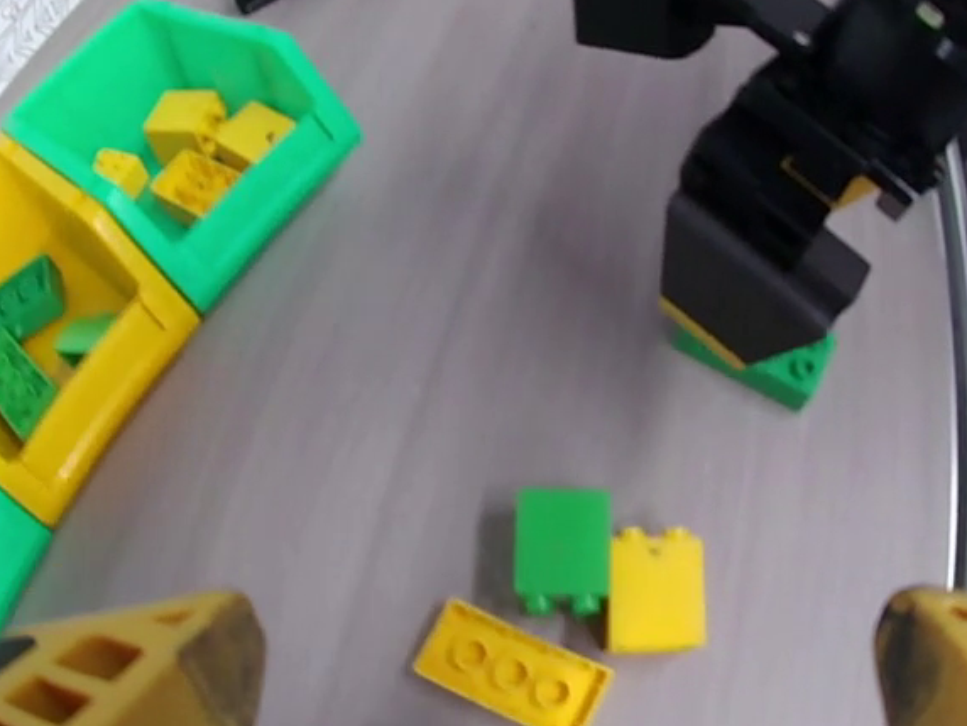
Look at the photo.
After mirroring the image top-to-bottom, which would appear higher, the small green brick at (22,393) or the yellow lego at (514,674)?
The yellow lego.
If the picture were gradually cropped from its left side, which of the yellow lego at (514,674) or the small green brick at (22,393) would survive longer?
The yellow lego.
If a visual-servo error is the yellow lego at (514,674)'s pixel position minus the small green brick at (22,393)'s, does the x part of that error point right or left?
Right.
